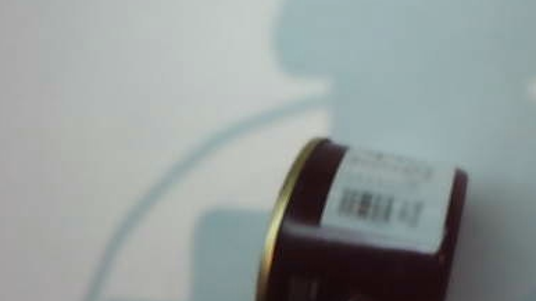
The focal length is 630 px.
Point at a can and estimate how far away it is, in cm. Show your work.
Location: (360, 240)
Opposite edges: (265, 238), (448, 278)
Apparent size = √((448 − 265)² + (278 − 238)²) = 187 px
Real size ≈ 3.7 cm
Depth = focal length × real size / apparent size = 630 × 3.7 / 187 = 12.5 cm
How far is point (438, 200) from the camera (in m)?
0.129
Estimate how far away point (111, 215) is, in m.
0.196
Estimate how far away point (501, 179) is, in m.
0.170
